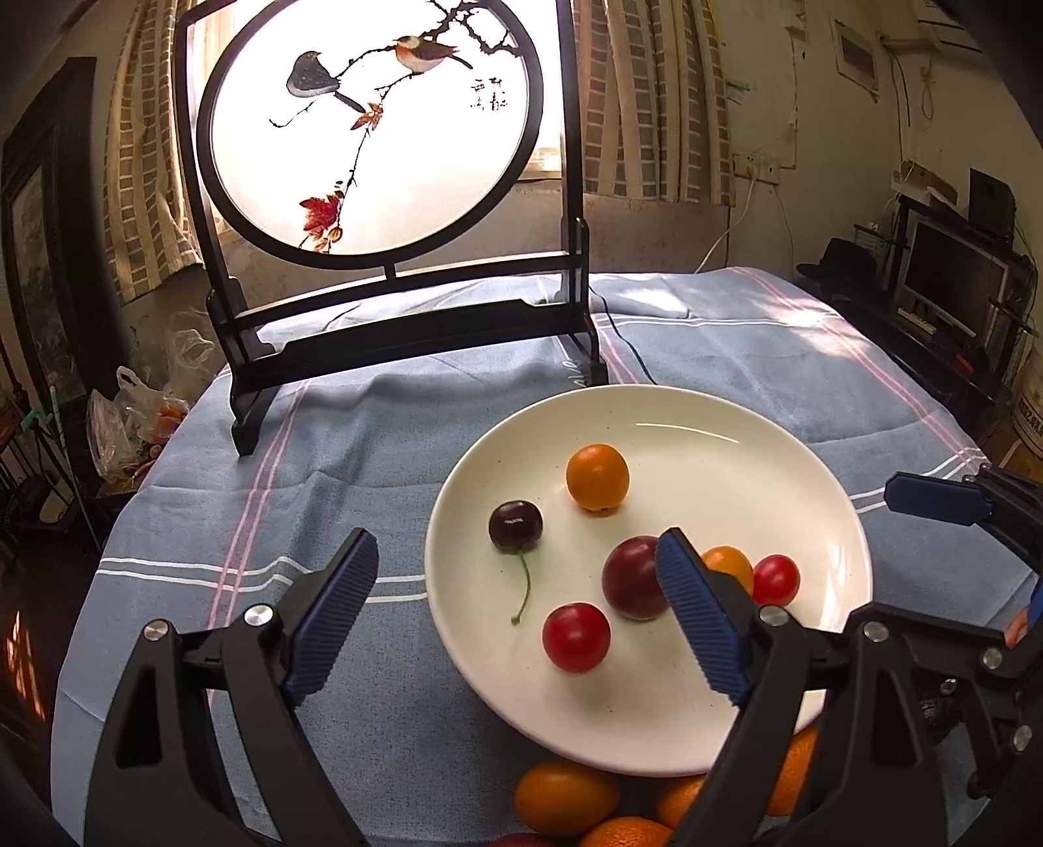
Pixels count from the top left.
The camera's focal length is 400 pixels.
Query: Seen from the camera, does reaching the dark plum from its left put the hand between the dark-framed round bird screen and the dark plum?
(1) no (2) yes
Result: 2
Query: To make the dark plum's bounding box enclose the dark-framed round bird screen as well, do you extend it on the left or right side?
(1) left (2) right
Result: 1
Query: Suppose someone insists the dark plum is not closer to the camera than the dark-framed round bird screen. Are they wrong or right?
(1) right (2) wrong
Result: 2
Query: Would it be incorrect to say the dark plum sits farther from the lens than the dark-framed round bird screen?
(1) yes (2) no
Result: 1
